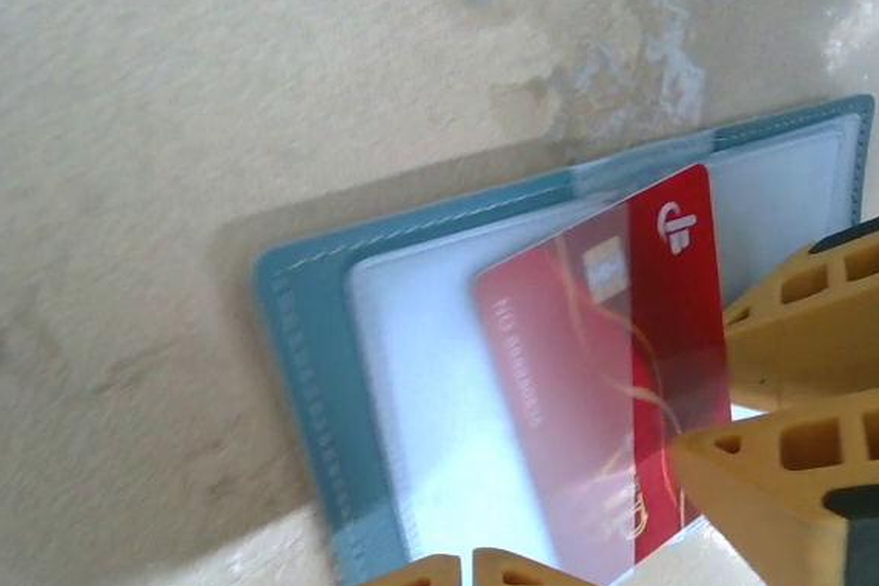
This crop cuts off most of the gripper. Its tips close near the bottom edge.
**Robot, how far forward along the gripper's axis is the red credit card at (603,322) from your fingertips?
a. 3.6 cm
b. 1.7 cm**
a

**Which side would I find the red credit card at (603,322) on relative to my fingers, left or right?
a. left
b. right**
b

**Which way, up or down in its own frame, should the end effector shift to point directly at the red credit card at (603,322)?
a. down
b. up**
b

